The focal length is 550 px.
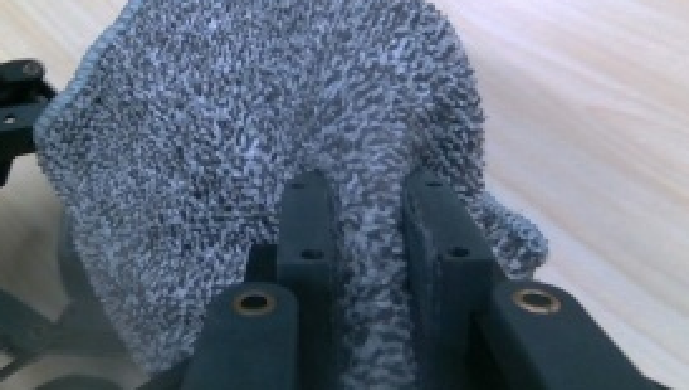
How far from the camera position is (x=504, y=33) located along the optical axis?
0.250 meters

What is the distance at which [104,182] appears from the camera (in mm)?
107

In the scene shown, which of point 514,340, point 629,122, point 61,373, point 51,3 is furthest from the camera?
point 51,3

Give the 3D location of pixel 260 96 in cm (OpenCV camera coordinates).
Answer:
(-1.6, -1.9, 10.3)

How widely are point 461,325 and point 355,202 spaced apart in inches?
1.04

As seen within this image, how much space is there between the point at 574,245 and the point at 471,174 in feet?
0.372

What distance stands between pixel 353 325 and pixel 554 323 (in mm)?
29

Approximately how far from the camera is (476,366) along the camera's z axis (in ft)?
0.242

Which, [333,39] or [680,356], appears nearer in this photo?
[333,39]

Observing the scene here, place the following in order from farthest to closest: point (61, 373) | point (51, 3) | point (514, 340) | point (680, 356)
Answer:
point (51, 3), point (61, 373), point (680, 356), point (514, 340)

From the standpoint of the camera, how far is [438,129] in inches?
3.96

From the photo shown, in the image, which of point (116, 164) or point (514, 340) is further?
point (116, 164)

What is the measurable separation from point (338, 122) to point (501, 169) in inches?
5.34

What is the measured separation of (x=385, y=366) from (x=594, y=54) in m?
0.205

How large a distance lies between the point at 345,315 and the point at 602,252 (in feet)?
0.476

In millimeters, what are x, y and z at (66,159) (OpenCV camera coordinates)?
(-59, -8, 113)

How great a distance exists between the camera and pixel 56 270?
0.221m

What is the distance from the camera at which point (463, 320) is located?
74 mm

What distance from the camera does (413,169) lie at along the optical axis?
0.312 ft

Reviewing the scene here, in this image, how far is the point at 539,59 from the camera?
24.0 centimetres

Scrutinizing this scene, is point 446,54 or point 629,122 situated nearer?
point 446,54

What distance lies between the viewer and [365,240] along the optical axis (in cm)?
8.7

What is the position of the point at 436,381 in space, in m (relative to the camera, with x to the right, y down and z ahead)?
(0.013, 0.026, 0.077)
